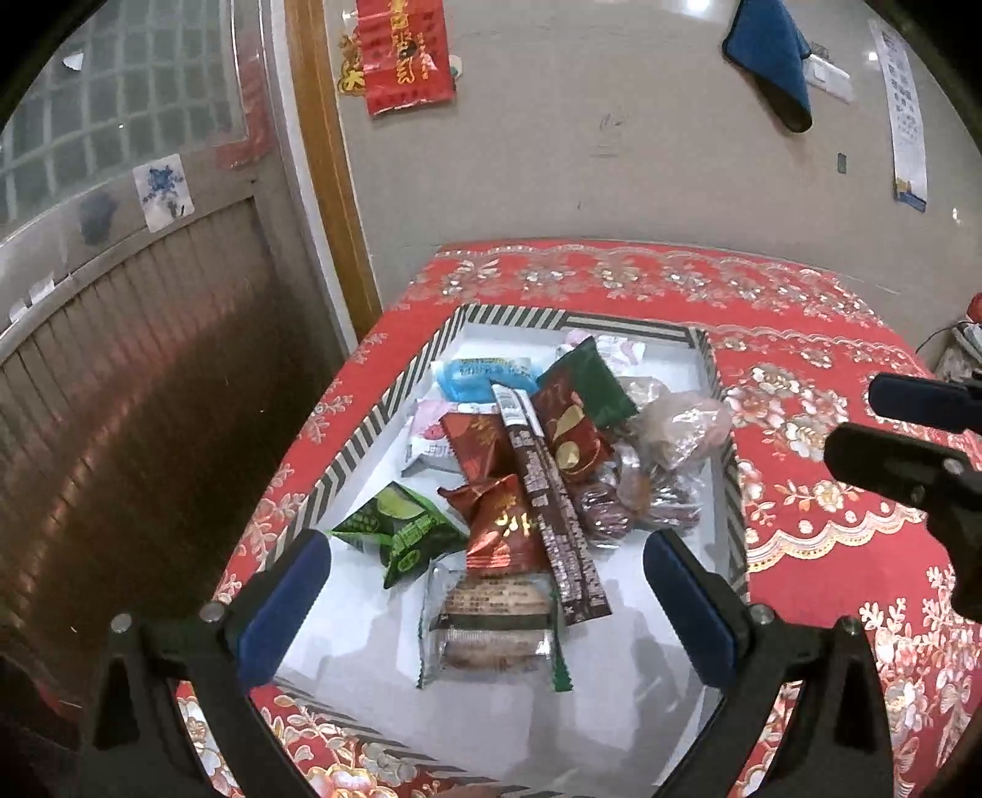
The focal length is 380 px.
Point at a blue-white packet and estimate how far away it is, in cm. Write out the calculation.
Pixel: (465, 380)
Edges: (437, 382), (537, 377)
Span in the image = sqrt((537 - 437)^2 + (382 - 377)^2) = 100 px
Actual span: about 7.3 cm
Distance from the camera = focal length * actual span / span in the image = 380 * 7.3 / 100 = 27.7 cm
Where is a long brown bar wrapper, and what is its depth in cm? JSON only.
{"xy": [581, 591], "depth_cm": 14.3}
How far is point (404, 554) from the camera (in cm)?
17.0
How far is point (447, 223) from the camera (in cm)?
63.1
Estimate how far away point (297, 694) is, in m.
0.130
